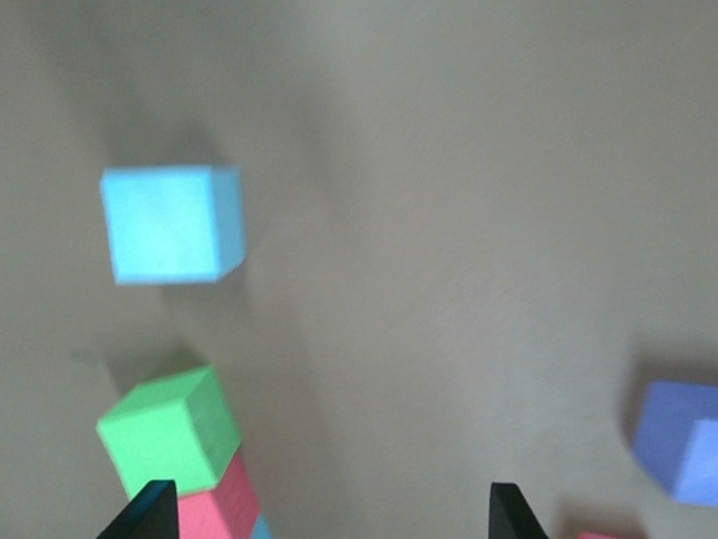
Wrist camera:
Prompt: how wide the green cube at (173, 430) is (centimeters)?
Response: Roughly 8 cm

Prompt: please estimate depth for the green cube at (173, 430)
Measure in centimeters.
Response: Roughly 33 cm

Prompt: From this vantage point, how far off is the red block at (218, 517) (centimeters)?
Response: Roughly 34 cm

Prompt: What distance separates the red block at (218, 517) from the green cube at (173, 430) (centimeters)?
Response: Roughly 7 cm

